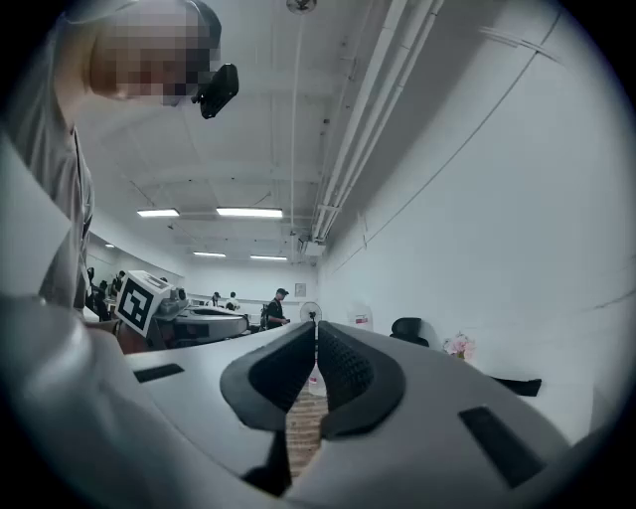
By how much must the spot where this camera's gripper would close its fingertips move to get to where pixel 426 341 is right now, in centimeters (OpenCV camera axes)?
(76.2, 59.5, 70.8)

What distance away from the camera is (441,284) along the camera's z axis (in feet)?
2.868

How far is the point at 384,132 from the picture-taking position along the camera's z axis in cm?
155.0

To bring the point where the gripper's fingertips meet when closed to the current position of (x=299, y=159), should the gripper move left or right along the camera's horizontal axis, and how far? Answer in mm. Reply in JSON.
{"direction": "left", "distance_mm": 343}

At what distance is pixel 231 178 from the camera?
103.04 inches

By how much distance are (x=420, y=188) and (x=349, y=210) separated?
5.775ft

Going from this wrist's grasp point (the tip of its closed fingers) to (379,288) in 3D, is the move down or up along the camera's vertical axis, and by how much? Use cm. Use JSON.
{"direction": "down", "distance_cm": 43.2}

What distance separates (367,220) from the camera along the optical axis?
2104 mm

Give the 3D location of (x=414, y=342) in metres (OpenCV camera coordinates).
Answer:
(0.733, 0.714, 0.918)

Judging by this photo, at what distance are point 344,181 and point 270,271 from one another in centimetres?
466.3

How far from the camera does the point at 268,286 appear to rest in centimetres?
535.3

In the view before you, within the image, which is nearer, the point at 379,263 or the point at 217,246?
the point at 379,263

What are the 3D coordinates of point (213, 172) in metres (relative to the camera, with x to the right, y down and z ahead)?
(-2.082, -1.507, 2.419)

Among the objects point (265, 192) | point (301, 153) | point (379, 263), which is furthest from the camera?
point (265, 192)

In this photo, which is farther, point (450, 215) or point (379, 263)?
point (379, 263)

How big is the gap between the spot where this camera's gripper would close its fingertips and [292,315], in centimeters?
575.9

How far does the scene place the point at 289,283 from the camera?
217.17 inches

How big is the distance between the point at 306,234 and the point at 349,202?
5.583ft

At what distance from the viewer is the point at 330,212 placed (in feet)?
8.224

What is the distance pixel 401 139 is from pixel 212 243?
19.626 ft

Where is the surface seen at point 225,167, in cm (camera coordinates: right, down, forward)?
(-179.3, -155.9, 240.1)

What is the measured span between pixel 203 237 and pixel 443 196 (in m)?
6.023

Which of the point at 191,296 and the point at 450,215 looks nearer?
the point at 450,215

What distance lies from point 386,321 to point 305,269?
4.457 meters

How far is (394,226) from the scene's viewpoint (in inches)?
58.37

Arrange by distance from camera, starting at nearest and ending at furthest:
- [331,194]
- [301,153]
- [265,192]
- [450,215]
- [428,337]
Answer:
[450,215] < [428,337] < [331,194] < [301,153] < [265,192]

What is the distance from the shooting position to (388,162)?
1.541 m
